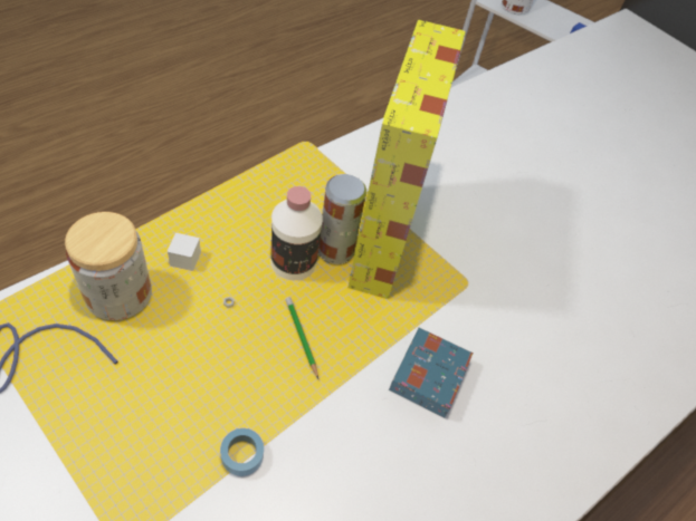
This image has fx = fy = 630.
Query: How far away from the viewer does the bottle at <295, 235> sit? Round it. Reply in plain English.
Result: Looking through the camera, the bottle at <295, 235> is about 31 inches away.
Query: Guess how far the can at <341, 218> is from the lens. Round it. Reply in plain English.
Result: The image puts the can at <341, 218> at a depth of 32 inches.
Query: Estimate the camera's range to the point at <194, 266>. Round it. Reply in plain English.
Result: Relative to the camera, the point at <194, 266> sits at a depth of 34 inches.
Query: Find out if the point at <326, 116> is farther than 57 inches from the camera
Answer yes or no.
Result: yes
Query: What's the distance to the point at <104, 308> from the camera position? Round it. Reply in plain English.
Result: The distance between the camera and the point at <104, 308> comes out to 30 inches.
Query: Along the viewing direction, how far away is the point at <335, 211>? Round it. Reply in plain English.
Result: The depth of the point at <335, 211> is 31 inches.
Query: Give the depth of the point at <70, 260> relative to the camera. Round it. Reply in plain English.
Result: The point at <70, 260> lies at roughly 28 inches from the camera.
